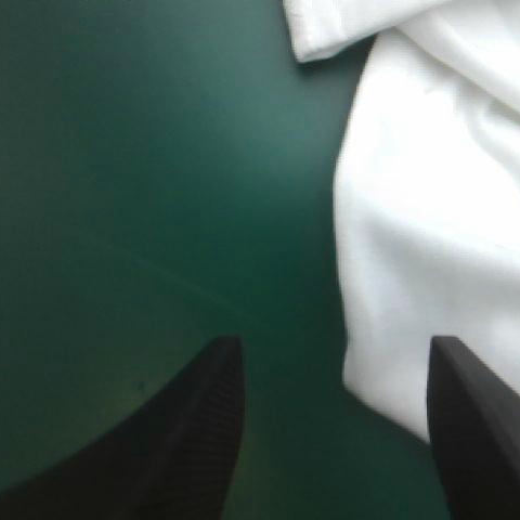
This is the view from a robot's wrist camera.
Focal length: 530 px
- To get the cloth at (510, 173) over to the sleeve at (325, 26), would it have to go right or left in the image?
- left
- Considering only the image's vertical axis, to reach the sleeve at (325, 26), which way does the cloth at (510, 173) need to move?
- up
